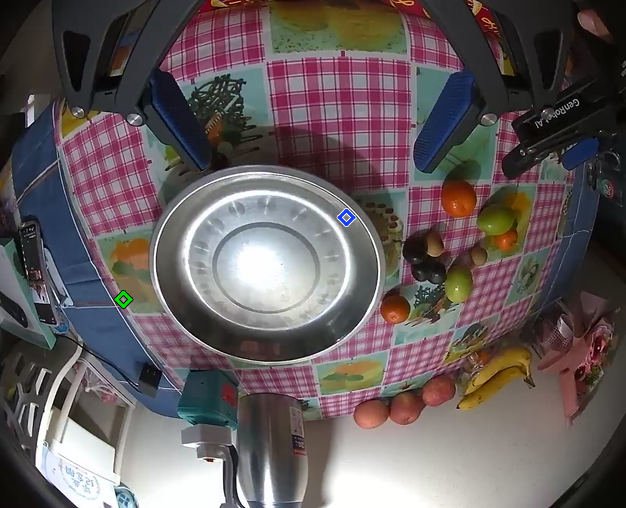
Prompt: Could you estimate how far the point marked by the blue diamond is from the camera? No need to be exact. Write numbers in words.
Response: Eight inches.

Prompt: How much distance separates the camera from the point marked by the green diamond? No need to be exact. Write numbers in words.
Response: Ten inches.

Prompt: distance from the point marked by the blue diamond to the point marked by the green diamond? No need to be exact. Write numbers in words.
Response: Twelve inches.

